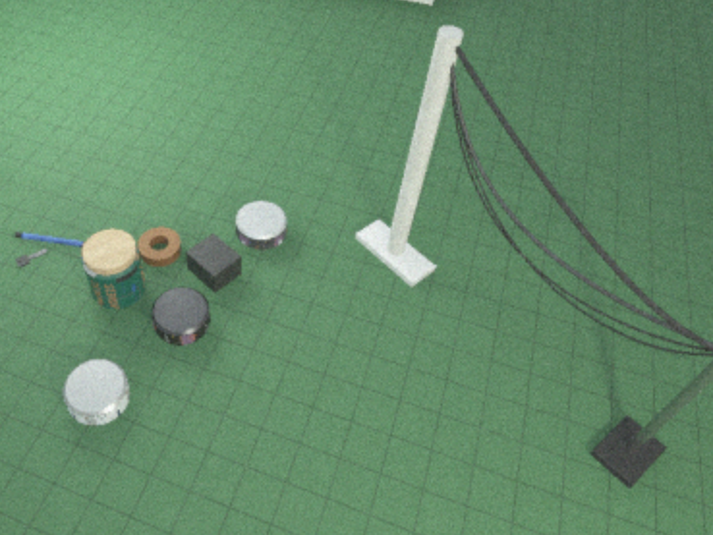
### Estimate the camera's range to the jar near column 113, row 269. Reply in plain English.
Seen from the camera, the jar near column 113, row 269 lies at a depth of 87.8 centimeters.

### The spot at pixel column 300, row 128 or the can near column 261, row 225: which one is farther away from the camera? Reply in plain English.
Checking the spot at pixel column 300, row 128 against the can near column 261, row 225, the farther from the camera turns out to be the spot at pixel column 300, row 128.

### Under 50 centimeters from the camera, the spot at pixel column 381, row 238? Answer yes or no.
no

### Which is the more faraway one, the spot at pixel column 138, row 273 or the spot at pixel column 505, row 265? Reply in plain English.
Between the spot at pixel column 138, row 273 and the spot at pixel column 505, row 265, the greater distance from the camera belongs to the spot at pixel column 505, row 265.

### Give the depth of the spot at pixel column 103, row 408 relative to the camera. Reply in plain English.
In this image, the depth of the spot at pixel column 103, row 408 is roughly 81.9 centimeters.

